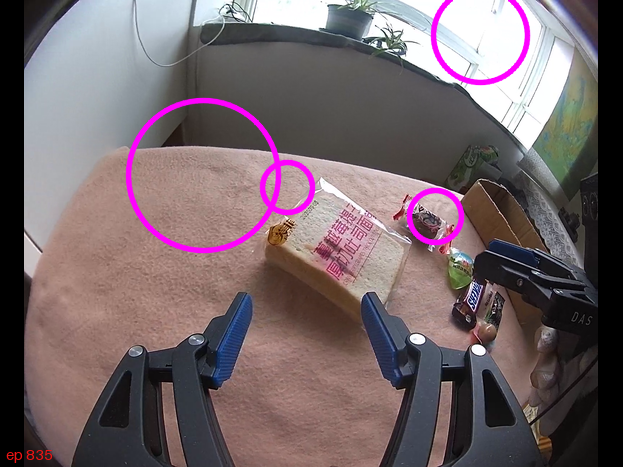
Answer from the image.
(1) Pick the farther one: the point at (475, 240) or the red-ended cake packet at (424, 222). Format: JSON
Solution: {"value": "point at (475, 240)"}
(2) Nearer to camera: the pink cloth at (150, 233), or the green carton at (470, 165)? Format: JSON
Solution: {"value": "pink cloth"}
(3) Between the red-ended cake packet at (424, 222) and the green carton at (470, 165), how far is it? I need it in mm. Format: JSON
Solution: {"value_mm": 809}
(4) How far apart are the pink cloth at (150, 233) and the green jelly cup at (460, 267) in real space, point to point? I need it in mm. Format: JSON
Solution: {"value_mm": 345}
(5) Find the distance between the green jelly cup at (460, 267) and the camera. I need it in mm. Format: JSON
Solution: {"value_mm": 219}
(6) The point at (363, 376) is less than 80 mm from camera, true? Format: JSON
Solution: {"value": false}
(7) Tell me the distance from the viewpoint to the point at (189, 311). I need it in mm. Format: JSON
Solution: {"value_mm": 148}
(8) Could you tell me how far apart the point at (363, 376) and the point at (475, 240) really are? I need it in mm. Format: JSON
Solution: {"value_mm": 294}
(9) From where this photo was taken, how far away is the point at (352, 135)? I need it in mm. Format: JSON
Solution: {"value_mm": 701}
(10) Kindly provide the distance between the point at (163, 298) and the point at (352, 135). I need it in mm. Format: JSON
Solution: {"value_mm": 741}
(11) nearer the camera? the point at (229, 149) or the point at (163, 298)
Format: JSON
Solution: {"value": "point at (163, 298)"}
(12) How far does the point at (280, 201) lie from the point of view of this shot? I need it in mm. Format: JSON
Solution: {"value_mm": 237}
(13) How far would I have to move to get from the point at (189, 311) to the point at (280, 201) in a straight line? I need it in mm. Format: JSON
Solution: {"value_mm": 146}
